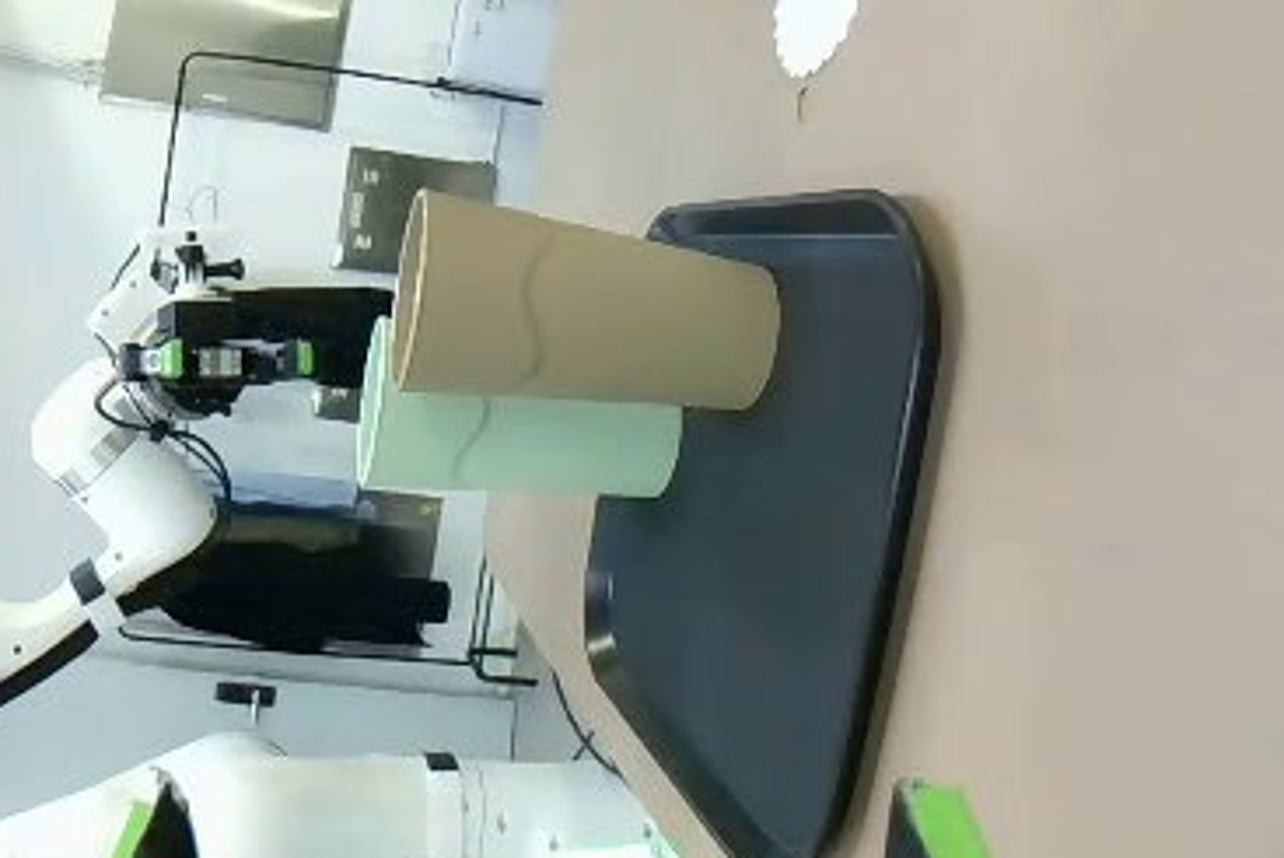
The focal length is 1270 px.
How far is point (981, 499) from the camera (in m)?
0.372
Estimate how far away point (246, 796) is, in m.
0.888
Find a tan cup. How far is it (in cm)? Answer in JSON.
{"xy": [516, 306], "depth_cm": 49.9}
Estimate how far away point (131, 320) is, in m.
0.924
